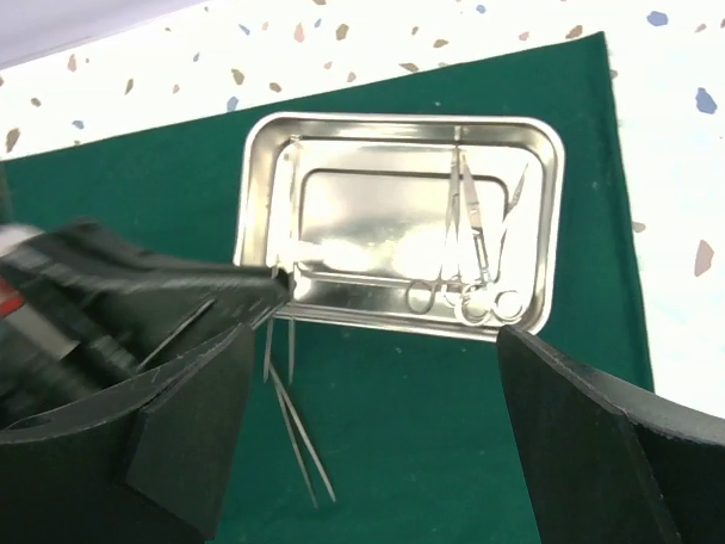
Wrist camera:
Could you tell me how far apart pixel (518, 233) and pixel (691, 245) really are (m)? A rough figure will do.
0.13
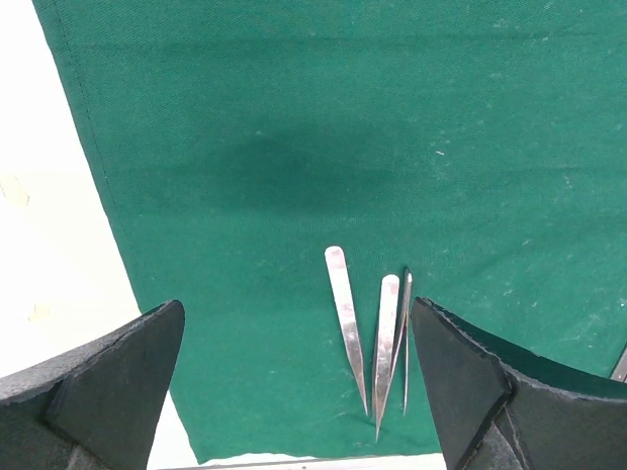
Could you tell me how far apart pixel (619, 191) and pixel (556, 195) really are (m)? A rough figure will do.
0.03
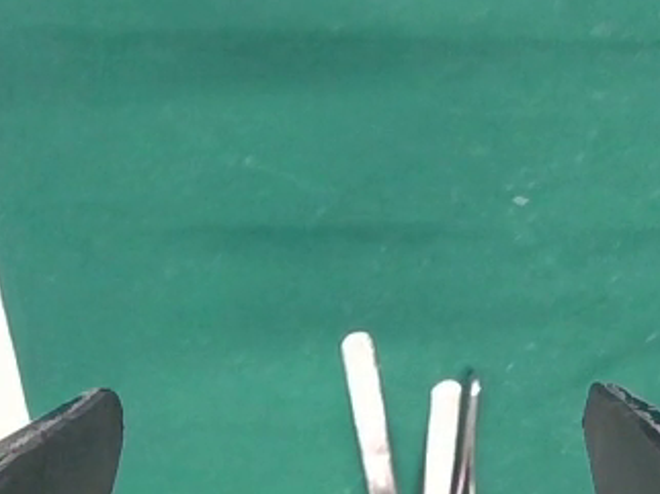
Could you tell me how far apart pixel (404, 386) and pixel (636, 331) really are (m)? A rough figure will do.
0.08
